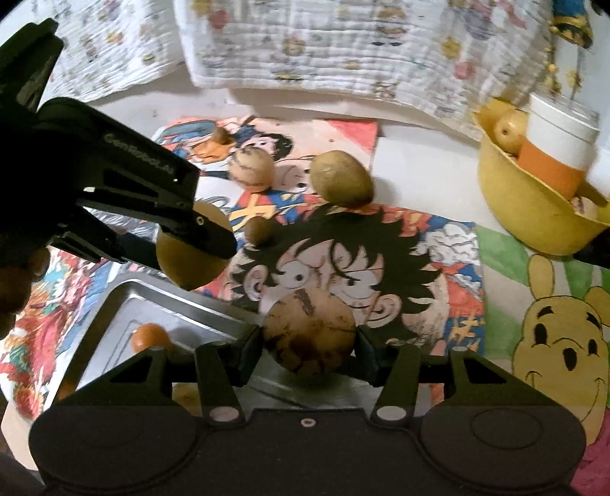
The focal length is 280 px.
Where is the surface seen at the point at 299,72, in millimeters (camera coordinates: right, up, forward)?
(-12, 246, 310)

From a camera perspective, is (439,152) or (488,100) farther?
(439,152)

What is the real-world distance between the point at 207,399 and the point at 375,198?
28.1 centimetres

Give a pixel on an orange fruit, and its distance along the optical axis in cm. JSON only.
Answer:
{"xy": [149, 336], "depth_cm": 19.1}

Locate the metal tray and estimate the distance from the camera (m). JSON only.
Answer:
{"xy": [167, 301], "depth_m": 0.232}

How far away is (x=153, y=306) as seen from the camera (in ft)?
0.78

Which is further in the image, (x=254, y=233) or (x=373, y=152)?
(x=373, y=152)

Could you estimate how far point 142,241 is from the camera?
17.7cm

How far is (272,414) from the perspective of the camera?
0.06m

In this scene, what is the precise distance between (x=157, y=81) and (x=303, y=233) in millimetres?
414

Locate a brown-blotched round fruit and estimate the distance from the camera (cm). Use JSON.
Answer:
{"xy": [309, 336], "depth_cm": 12.4}

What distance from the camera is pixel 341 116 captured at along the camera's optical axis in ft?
1.23

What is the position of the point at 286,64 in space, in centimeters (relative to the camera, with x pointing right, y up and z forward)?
(-2.8, 25.5, 30.2)

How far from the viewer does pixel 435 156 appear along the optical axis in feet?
1.13

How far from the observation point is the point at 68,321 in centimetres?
23.1

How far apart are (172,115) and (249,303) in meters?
0.43

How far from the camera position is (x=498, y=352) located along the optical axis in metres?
0.19

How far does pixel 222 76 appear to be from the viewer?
0.30 m

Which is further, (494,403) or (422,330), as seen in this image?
(422,330)

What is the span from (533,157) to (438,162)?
14.5 centimetres
